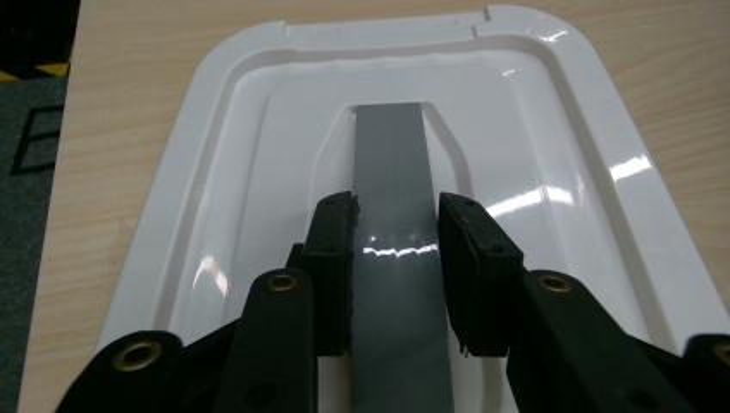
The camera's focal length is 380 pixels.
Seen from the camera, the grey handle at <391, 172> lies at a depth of 13.8 cm.
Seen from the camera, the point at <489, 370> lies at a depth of 11.7 cm.
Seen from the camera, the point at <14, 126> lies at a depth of 97.1 cm.
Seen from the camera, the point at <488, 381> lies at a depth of 11.6 cm.
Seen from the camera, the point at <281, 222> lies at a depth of 16.2 cm.
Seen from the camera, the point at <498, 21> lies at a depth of 21.9 cm.
